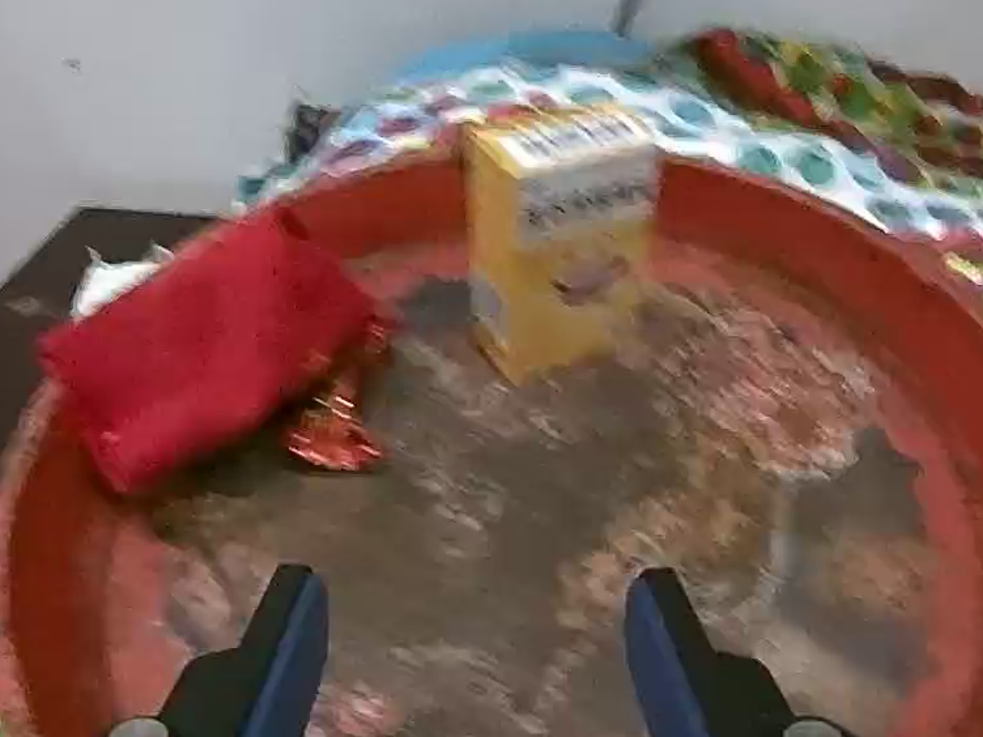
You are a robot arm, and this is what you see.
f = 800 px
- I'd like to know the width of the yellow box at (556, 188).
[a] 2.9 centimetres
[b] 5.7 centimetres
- [b]
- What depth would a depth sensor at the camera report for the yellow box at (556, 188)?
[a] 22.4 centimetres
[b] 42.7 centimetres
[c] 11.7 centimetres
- [a]
